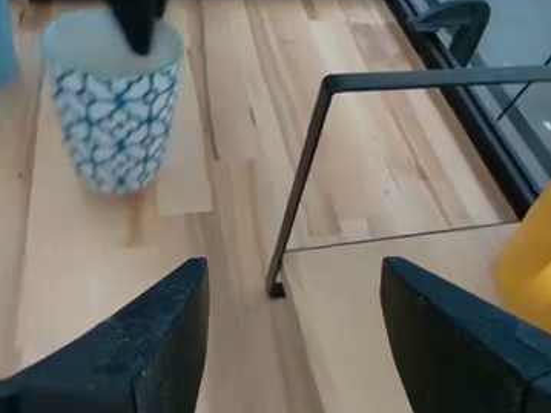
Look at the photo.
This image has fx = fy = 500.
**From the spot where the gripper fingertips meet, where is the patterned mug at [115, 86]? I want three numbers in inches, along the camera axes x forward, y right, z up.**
(6.8, -3.6, 3.1)

